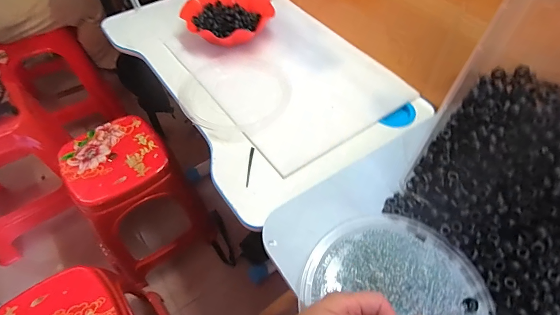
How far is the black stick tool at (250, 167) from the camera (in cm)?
65.1
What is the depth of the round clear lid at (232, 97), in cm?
76.5
